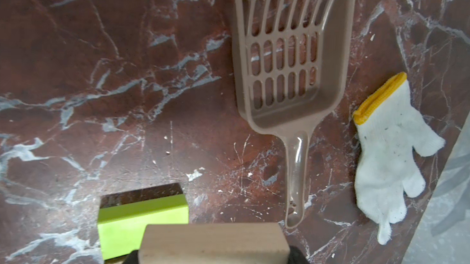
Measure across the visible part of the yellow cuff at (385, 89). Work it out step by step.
True size ~ 7.1 cm
Opposite edges: (354, 121), (403, 72)
Apparent size = sqrt((403 - 354)**2 + (121 - 72)**2) = 69 px
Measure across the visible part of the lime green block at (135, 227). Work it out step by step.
True size ~ 6.0 cm
Opposite edges: (99, 235), (188, 218)
Apparent size = sqrt((188 - 99)**2 + (235 - 218)**2) = 91 px
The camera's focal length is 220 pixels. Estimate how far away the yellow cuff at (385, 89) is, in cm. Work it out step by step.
Distance from the camera = focal length * true size / apparent size = 220 * 7.1 / 69 = 22.6 cm
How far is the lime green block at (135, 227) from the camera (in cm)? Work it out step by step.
Distance from the camera = focal length * true size / apparent size = 220 * 6.0 / 91 = 14.5 cm
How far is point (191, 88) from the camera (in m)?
0.148
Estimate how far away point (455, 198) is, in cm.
38.4
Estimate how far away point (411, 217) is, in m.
0.344
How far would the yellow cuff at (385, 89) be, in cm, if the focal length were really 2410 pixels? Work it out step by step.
Distance from the camera = focal length * true size / apparent size = 2410 * 7.1 / 69 = 248.0 cm
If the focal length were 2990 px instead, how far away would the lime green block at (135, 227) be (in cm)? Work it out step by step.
Distance from the camera = focal length * true size / apparent size = 2990 * 6.0 / 91 = 197.1 cm
